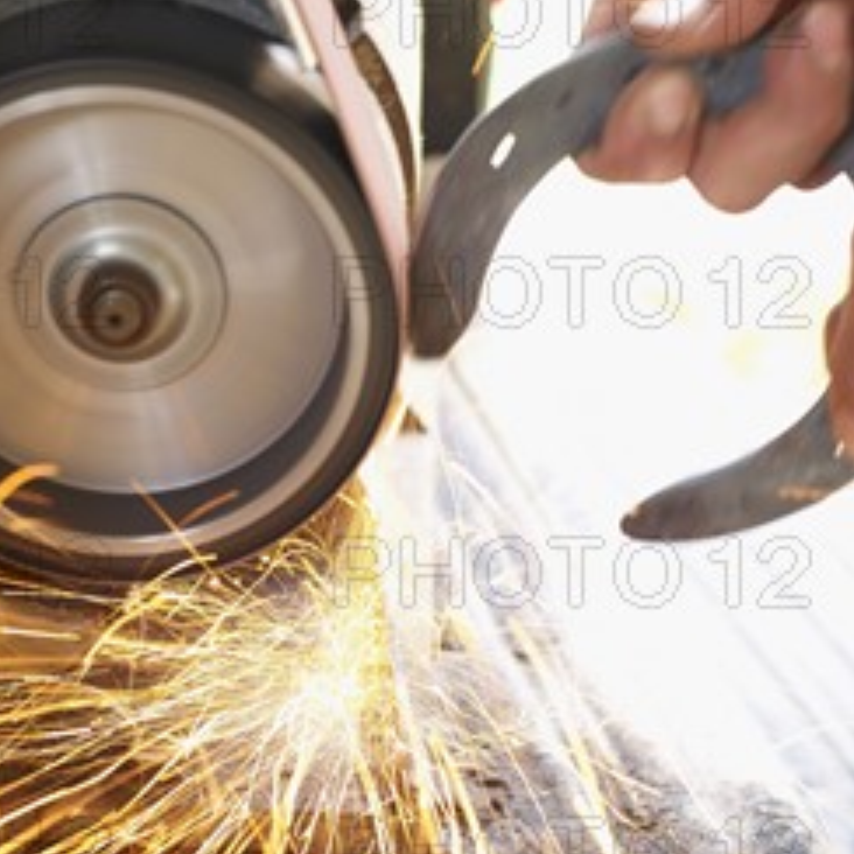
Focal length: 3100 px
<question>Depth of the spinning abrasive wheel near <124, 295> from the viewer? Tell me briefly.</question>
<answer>The spinning abrasive wheel near <124, 295> has a depth from the camera of 39.5 inches.</answer>
